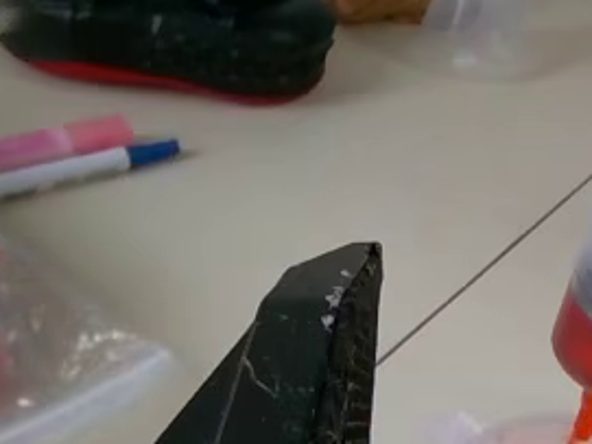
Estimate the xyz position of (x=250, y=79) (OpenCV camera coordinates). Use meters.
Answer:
(-0.028, -0.091, 0.563)

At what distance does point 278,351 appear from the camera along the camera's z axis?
0.243 ft

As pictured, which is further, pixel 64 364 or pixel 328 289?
pixel 64 364

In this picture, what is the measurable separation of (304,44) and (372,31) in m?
0.131

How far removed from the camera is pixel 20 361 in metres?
0.380

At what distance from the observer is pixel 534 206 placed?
51.7 centimetres

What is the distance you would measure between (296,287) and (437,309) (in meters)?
0.366

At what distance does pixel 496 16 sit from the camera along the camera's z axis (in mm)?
632

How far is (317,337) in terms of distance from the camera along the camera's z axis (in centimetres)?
7.4

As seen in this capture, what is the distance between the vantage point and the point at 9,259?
448 mm

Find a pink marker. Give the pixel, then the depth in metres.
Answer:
(20, 145), 0.513 metres

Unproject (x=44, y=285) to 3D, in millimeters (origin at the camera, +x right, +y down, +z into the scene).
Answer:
(-117, 30, 435)

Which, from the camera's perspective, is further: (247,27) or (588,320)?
(247,27)

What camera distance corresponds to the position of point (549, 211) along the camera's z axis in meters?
0.516

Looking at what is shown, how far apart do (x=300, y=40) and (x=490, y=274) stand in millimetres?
209

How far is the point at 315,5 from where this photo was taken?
596 mm

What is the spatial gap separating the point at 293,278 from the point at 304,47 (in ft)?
1.636
